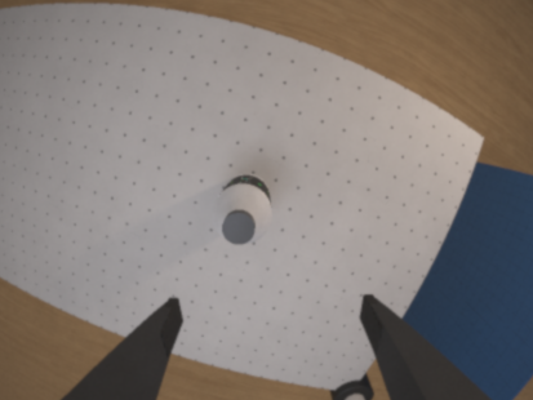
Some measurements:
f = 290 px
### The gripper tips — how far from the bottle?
Approx. 0.144 meters.

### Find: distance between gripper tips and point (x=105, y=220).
Approx. 0.360 meters.

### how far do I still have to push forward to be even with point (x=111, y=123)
Approx. 0.258 meters.

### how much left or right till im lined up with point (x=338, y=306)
0.115 meters to the right.

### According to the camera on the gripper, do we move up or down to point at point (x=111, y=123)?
Up.

